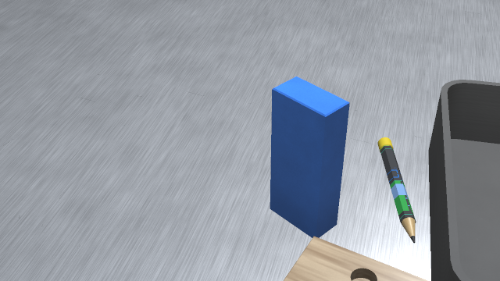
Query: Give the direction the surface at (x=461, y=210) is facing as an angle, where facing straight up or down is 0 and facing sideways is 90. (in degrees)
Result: 0
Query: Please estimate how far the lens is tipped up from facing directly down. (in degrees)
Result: 54
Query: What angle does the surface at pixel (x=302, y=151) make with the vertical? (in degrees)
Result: 0
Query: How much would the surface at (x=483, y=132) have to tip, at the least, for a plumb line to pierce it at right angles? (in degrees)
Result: 90
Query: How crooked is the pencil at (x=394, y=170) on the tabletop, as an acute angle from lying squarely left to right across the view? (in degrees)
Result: 90
